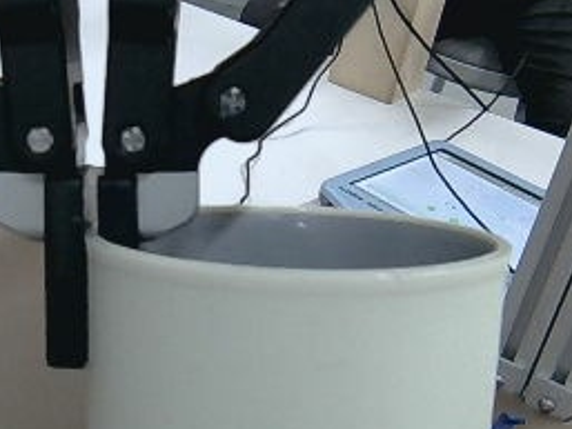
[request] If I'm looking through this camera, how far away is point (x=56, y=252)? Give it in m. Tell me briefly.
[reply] Point (x=56, y=252) lies at roughly 0.19 m from the camera.
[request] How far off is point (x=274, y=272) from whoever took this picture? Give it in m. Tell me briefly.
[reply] The range from the camera to point (x=274, y=272) is 0.17 m.
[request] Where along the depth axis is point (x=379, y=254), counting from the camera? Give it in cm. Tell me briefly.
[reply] In this image, the depth of point (x=379, y=254) is roughly 23 cm.
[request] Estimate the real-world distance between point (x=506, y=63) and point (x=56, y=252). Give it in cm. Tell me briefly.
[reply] Measured point to point, point (x=506, y=63) and point (x=56, y=252) are 150 cm apart.
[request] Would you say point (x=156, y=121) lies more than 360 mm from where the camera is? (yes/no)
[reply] no
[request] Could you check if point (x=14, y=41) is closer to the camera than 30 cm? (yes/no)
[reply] yes
